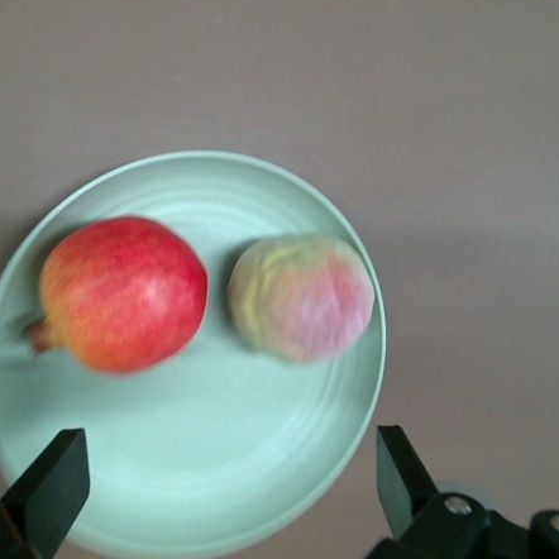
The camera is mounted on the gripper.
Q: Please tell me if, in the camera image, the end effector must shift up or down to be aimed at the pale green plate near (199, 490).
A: Down
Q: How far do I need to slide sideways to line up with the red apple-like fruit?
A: 52 mm left
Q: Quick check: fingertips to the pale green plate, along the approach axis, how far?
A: 116 mm
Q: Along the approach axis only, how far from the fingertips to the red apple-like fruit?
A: 60 mm
